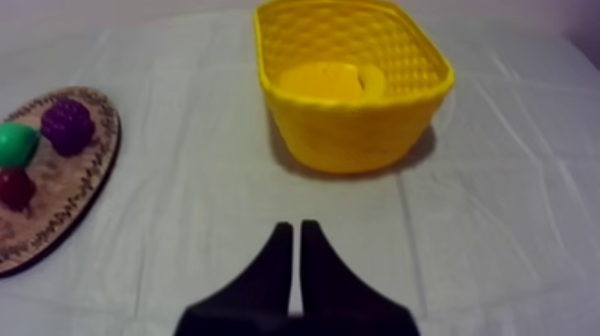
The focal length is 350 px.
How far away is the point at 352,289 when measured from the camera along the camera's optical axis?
3.17 inches

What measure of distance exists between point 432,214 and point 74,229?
0.357 metres

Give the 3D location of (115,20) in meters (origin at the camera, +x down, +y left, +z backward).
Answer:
(-0.306, 0.398, -0.582)

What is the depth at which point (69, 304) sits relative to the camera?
0.241 metres

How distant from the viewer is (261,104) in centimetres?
41.0

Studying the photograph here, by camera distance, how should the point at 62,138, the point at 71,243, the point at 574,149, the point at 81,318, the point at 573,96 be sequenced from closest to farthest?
the point at 81,318, the point at 71,243, the point at 62,138, the point at 574,149, the point at 573,96

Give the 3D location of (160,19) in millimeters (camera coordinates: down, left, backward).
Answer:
(-292, 291, -584)

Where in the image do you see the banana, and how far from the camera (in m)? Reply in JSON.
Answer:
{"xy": [335, 83], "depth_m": 0.432}

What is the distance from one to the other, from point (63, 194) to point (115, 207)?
0.076 metres

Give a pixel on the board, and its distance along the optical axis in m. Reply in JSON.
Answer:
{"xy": [54, 205], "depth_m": 0.303}

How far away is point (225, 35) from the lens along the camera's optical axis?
20.65 inches

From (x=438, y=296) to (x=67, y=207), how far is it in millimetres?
370

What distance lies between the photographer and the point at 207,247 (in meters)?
0.288

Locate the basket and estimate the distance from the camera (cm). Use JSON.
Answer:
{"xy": [357, 134], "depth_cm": 28.1}

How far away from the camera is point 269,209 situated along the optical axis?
0.315 metres

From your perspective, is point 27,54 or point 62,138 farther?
point 27,54

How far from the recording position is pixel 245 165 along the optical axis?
0.349 m

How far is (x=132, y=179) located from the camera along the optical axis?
335 mm

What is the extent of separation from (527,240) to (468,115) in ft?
0.592

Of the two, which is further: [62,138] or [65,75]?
[65,75]
